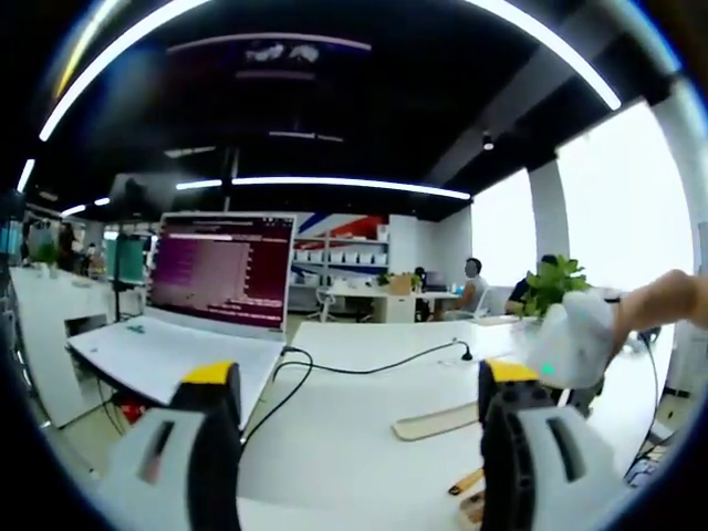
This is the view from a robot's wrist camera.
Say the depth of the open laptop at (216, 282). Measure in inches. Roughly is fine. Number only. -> 15
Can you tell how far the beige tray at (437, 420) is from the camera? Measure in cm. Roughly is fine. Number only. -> 31
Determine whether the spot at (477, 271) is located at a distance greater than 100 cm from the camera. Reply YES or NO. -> YES
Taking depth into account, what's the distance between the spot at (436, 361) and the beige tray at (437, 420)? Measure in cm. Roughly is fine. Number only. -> 32
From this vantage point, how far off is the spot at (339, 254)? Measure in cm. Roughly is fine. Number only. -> 526
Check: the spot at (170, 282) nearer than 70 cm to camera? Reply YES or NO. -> YES
